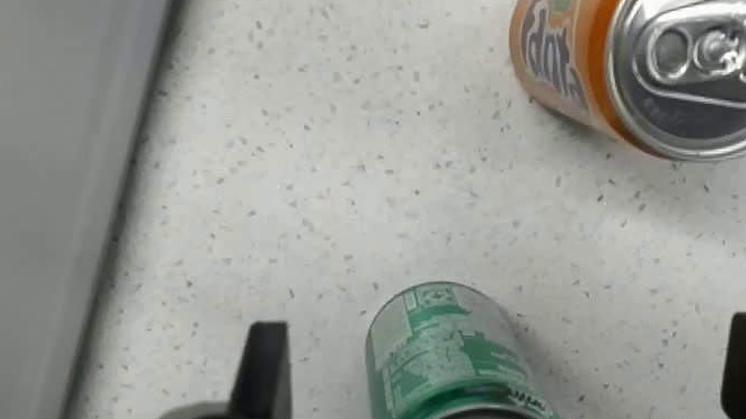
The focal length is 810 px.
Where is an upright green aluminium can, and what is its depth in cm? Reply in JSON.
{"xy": [460, 368], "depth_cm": 23.4}
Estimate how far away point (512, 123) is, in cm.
29.8
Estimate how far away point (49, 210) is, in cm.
29.8
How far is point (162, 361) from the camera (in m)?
0.321
